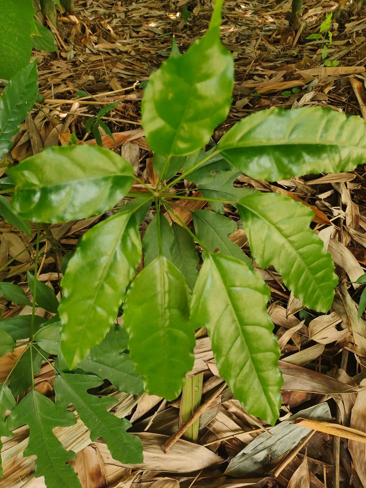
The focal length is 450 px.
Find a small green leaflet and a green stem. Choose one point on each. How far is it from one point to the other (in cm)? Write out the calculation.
Small green leaflet: at (240, 333), depth ~ 33.5 cm
Green stem: at (158, 224), depth ~ 35.1 cm
Gap across the image ~ 10.1 cm
Depth gap = 35.1 - 33.5 = 1.6 cm
Distance = sqrt(gap across the image**2 + depth gap**2) = sqrt(10.1**2 + 1.6**2) = 10.2 cm
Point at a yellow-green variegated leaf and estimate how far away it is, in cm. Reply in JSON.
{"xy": [289, 247], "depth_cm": 35.1}
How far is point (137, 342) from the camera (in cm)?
32.7
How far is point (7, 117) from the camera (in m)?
0.452
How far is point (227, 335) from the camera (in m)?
0.334
